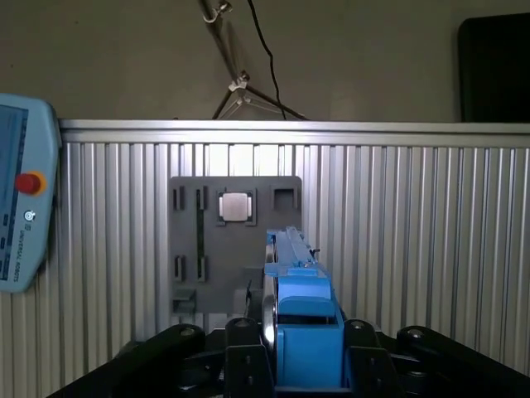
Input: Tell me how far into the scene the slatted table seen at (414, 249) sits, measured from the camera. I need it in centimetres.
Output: 51.0 cm
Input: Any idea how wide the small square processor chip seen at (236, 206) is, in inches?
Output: 1.9 in
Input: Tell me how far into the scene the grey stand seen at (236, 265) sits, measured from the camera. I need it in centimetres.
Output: 51.2 cm
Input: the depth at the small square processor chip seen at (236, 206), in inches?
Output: 19.4 in
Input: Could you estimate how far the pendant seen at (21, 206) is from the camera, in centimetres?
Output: 48.2 cm
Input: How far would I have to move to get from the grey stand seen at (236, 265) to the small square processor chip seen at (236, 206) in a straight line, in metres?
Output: 0.093 m
